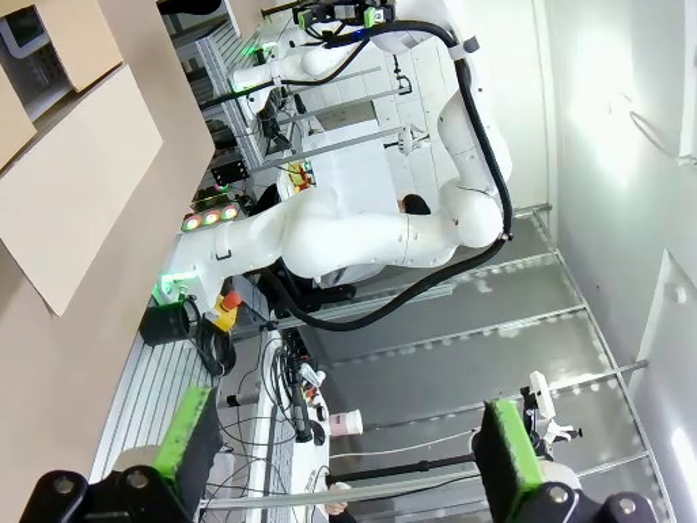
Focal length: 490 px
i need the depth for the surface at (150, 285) 77.9 cm.
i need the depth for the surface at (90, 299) 60.4 cm.
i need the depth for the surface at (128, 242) 75.4 cm.
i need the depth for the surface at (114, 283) 67.7 cm.
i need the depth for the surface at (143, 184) 87.3 cm.
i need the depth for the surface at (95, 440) 50.4 cm.
